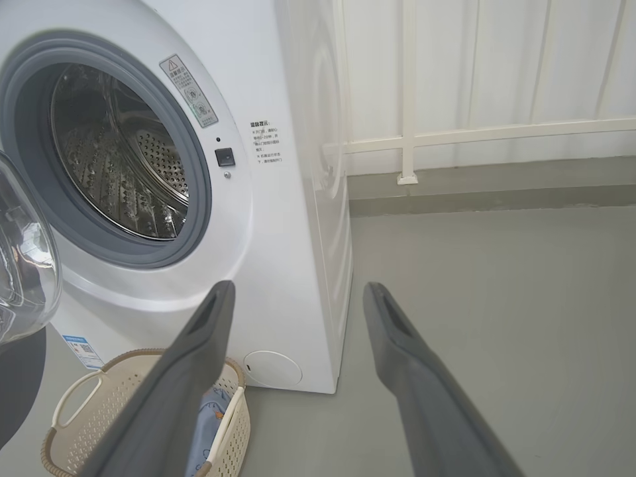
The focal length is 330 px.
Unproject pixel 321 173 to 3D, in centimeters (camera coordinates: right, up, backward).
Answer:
(0.3, 8.9, -45.3)

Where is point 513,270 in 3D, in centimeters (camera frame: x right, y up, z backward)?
(47.4, -7.9, -83.3)

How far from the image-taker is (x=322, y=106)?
1.550 feet

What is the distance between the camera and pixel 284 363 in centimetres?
54.0

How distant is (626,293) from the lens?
0.720 metres

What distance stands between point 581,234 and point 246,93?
3.249ft

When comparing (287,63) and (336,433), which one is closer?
(287,63)

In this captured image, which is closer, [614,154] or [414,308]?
[414,308]

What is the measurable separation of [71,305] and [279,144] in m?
0.523

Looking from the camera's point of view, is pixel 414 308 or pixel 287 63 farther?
pixel 414 308

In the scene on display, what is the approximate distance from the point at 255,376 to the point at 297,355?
110mm

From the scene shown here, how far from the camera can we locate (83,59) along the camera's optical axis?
338mm

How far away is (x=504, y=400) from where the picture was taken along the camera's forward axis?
0.552m

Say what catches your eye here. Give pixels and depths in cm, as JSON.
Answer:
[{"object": "basket", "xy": [85, 411], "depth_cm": 48.8}, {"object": "machine", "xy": [289, 232], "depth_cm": 40.3}, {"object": "white railing", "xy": [497, 132], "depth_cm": 103.5}]

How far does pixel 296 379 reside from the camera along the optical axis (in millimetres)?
557

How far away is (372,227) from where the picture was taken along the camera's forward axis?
1.091m

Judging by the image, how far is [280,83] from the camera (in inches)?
12.50

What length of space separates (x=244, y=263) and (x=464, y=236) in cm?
74.6
